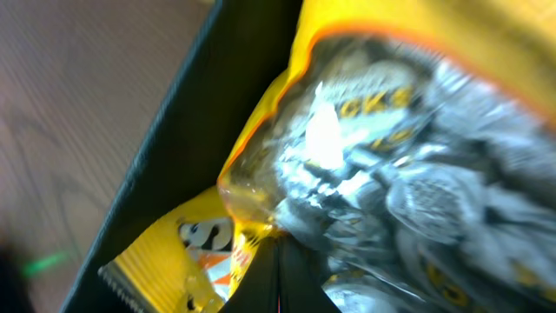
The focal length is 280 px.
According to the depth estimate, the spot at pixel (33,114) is 9.6 inches from the camera.
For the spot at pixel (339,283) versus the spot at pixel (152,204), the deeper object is the spot at pixel (152,204).
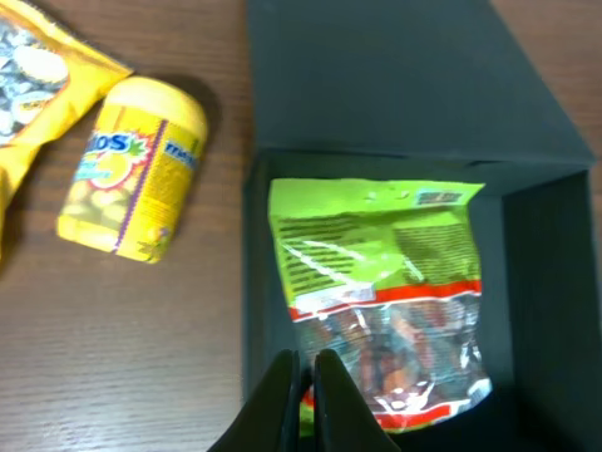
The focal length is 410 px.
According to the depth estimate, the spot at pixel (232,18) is 11.2 inches from the camera.
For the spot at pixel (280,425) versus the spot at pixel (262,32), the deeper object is the spot at pixel (262,32).
